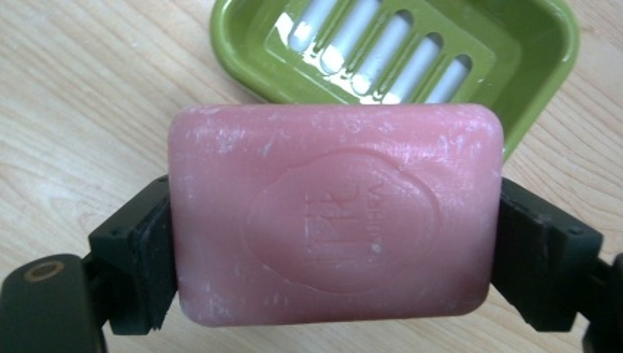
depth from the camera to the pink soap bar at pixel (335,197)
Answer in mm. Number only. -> 65
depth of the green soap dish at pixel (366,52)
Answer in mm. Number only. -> 150
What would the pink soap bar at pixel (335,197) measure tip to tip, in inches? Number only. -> 2.8
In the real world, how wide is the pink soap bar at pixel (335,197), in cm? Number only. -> 4.7
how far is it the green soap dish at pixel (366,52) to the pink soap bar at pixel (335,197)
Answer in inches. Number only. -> 4.2
